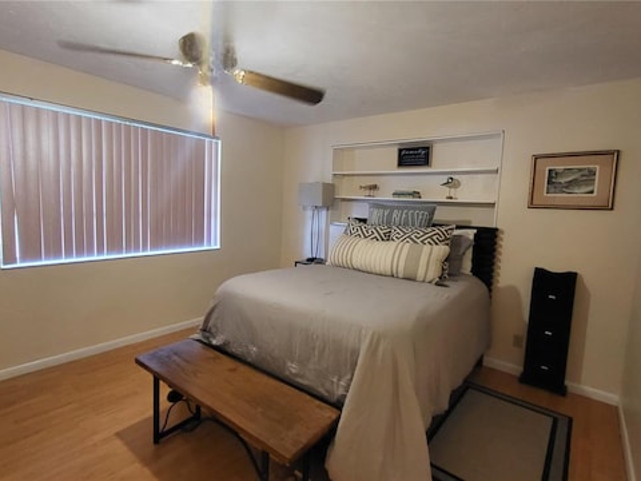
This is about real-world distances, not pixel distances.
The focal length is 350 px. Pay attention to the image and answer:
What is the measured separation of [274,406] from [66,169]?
2.40 m

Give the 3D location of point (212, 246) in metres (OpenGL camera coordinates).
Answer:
(-1.17, -0.07, -3.72)

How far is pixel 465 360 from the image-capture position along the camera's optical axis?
2279 mm

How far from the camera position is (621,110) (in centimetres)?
241

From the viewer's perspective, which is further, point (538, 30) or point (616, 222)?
point (616, 222)

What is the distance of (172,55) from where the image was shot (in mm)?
2175

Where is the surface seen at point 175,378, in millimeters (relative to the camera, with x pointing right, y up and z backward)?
(-740, -704, -1743)

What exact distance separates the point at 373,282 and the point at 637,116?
2.05 meters

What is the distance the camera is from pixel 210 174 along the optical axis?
3598 mm

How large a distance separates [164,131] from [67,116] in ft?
2.53

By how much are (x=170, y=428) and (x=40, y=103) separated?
2386 millimetres

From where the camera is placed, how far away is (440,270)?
100 inches

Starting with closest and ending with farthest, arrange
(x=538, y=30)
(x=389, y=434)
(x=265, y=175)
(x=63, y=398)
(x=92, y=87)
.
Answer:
(x=389, y=434), (x=538, y=30), (x=63, y=398), (x=92, y=87), (x=265, y=175)

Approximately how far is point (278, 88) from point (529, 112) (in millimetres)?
2045

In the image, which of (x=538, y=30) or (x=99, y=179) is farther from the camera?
(x=99, y=179)

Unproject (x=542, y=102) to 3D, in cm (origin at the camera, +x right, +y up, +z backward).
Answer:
(167, 104, -268)

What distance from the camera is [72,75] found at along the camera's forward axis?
2531 mm

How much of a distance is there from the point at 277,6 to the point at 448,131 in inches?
79.2

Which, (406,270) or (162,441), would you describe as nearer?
(162,441)

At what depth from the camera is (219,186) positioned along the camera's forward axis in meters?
3.67

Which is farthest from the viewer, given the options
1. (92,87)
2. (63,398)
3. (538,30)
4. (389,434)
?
(92,87)

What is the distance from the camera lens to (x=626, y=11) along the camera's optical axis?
1.62 m

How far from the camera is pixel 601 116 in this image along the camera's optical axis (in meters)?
2.47
